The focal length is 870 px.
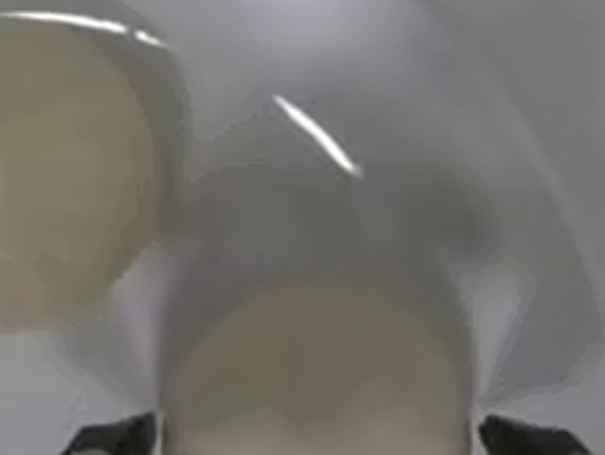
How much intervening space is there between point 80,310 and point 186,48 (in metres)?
0.076

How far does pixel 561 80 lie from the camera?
0.261m

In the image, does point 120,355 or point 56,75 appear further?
point 120,355

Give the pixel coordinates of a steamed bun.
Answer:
[318, 390]

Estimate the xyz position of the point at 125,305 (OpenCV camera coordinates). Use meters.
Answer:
(-0.050, 0.022, 0.242)

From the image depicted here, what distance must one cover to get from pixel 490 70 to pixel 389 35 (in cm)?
3.8

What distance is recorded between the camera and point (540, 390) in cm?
24.7

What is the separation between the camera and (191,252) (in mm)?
239

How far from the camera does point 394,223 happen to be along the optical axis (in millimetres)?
245

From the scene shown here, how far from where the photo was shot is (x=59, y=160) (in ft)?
0.721

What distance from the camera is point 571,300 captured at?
24.8 centimetres

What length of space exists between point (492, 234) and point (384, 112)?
0.046m

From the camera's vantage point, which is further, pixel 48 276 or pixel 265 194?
pixel 265 194

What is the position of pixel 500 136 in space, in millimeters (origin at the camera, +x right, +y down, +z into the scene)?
(55, -25, 243)

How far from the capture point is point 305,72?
238 mm

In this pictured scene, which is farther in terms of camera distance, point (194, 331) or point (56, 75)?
point (194, 331)

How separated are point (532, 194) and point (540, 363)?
4.8 centimetres

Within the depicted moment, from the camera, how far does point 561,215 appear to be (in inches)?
9.88
